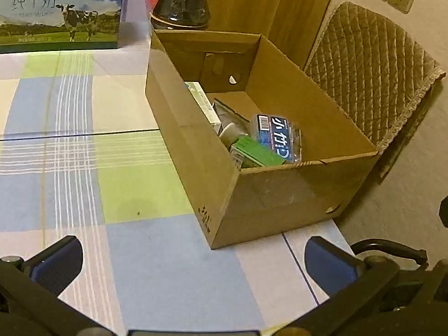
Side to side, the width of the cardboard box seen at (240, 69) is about 243 millimeters.
